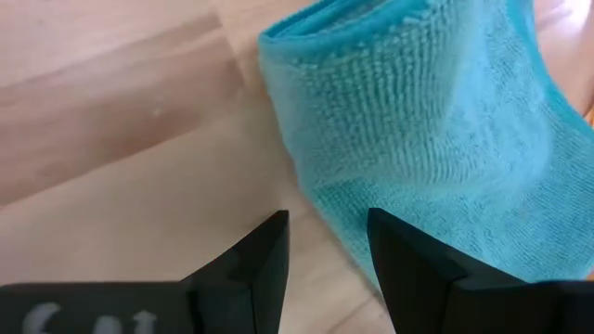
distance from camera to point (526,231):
6 inches.
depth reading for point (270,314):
3 inches.
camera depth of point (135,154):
3 inches.
